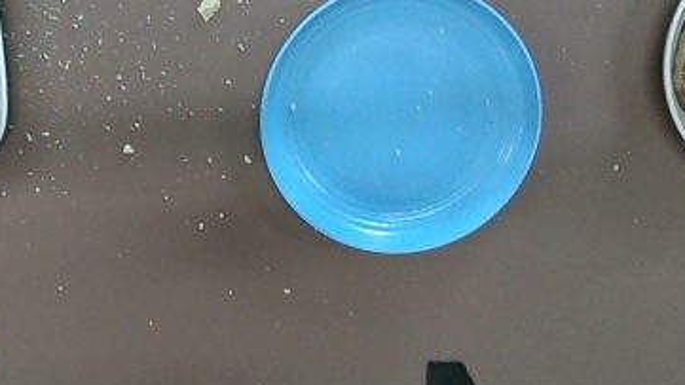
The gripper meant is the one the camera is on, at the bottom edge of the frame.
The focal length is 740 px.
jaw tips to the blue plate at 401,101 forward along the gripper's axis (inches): 15
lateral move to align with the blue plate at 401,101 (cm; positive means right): +11
